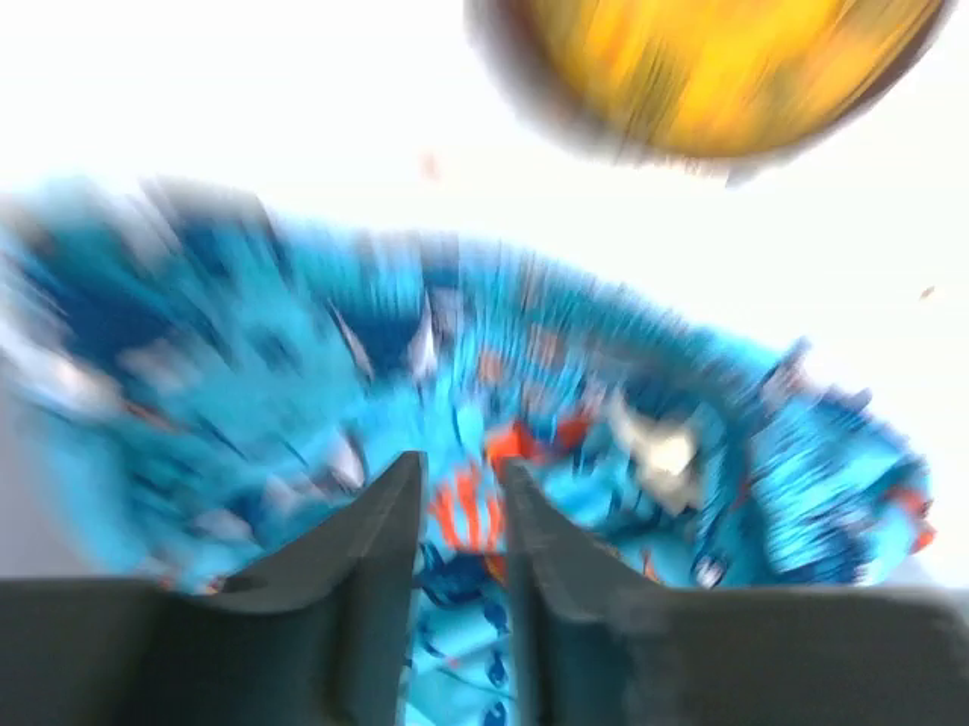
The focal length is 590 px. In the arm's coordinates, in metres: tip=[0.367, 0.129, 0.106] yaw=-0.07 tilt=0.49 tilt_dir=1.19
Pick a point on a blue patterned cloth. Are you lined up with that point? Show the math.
Blue patterned cloth: pixel (261, 356)
Spot straight below the gripper: (433, 346)
Gap right in the picture ≈ -0.064 m
Gap up in the picture ≈ 0.000 m
Picture right, in the arm's axes = (cos(yaw), sin(yaw)) = (cos(-0.07), sin(-0.07)) = (0.998, -0.070)
Picture up, in the arm's axes = (-sin(yaw), cos(yaw)) = (0.070, 0.998)
Move = gap right × picture right + gap up × picture up = -0.064 × (0.998, -0.070) + 0.000 × (0.070, 0.998) = (-0.064, 0.004) m
Goal = tip + move = (0.367, 0.129) + (-0.064, 0.004) = (0.303, 0.133) m
Length of the move = √((-0.064)² + 0.004²) = 0.064 m
Lined up (within 0.02 m)? 0.064 ≥ 0.02, so no
